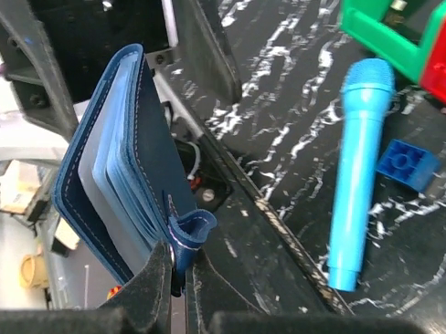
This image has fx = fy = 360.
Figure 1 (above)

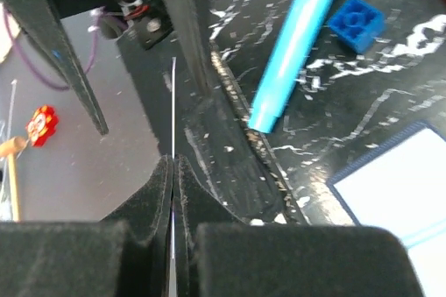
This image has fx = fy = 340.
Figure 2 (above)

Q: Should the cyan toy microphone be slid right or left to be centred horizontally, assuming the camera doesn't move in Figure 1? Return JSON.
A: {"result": "left"}
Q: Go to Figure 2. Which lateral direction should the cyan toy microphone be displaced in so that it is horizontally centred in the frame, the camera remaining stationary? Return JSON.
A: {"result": "left"}
